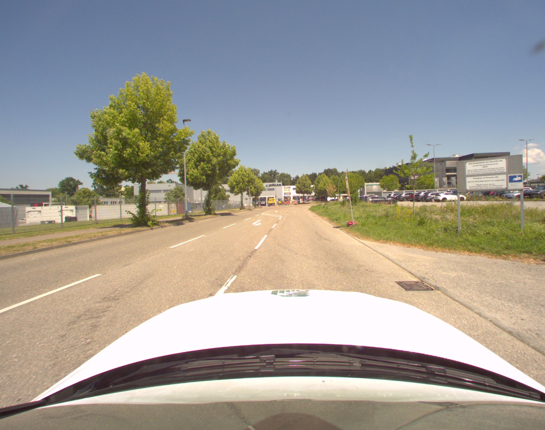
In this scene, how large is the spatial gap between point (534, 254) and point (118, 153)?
15392 mm

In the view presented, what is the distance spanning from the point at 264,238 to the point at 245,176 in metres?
30.9

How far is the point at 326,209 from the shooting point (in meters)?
29.1

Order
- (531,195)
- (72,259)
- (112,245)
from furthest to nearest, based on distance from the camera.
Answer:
(531,195) → (112,245) → (72,259)

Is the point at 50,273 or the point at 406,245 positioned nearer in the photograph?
the point at 50,273

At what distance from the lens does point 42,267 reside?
6135 millimetres

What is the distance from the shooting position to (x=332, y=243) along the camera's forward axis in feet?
27.6

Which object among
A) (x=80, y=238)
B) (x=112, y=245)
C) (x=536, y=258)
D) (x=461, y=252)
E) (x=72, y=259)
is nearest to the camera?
(x=536, y=258)

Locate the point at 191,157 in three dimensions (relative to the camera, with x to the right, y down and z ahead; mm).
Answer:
(-7744, -5504, 22971)

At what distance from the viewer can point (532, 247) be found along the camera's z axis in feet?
17.1

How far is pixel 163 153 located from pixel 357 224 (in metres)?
12.6

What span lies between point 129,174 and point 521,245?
601 inches

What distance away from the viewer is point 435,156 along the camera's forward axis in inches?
1582

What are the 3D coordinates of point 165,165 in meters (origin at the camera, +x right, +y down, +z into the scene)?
(-6.68, -3.09, 15.17)

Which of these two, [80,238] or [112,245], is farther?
[80,238]

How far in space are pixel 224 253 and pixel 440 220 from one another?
871 centimetres

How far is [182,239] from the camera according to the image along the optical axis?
1016 cm

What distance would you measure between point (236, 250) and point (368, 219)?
9.68 meters

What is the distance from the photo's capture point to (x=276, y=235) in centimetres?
1056

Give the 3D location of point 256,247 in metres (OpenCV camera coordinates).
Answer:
(-0.49, 1.07, 8.05)

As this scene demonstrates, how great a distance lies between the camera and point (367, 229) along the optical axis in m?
10.6

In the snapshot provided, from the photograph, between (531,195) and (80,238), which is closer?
(80,238)

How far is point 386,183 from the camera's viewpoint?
3011 inches
